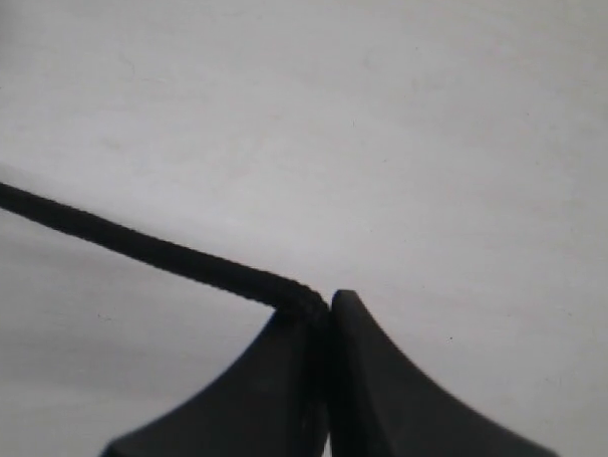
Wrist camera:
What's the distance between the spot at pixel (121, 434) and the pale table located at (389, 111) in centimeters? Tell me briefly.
Approximately 25.9 cm.
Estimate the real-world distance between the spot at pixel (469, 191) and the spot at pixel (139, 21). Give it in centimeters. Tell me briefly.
The distance is about 25.4 cm.
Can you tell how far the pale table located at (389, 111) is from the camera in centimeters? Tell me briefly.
34.3 cm from the camera.
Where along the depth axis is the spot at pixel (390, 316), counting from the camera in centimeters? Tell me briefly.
Roughly 34.9 cm.
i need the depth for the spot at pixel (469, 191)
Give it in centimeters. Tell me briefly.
Roughly 37.6 cm.
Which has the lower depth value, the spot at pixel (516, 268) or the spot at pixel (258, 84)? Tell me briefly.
The spot at pixel (258, 84) is in front.
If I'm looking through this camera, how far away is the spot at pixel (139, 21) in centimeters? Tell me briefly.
27.3 cm.
